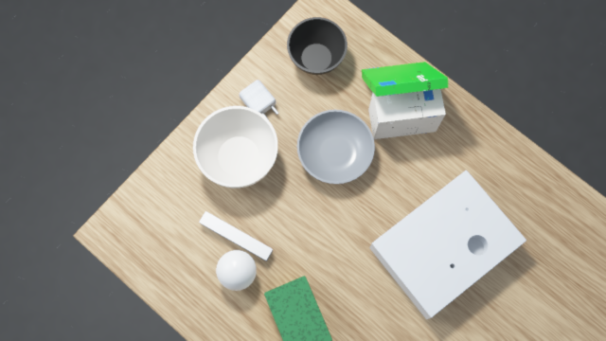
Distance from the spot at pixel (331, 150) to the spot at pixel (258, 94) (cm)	14
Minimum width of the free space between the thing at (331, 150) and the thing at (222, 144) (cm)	3
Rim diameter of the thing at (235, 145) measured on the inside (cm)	12
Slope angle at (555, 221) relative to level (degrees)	0
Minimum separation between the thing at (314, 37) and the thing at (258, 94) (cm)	6
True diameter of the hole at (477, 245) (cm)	3
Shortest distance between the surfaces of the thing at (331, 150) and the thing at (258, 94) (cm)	5
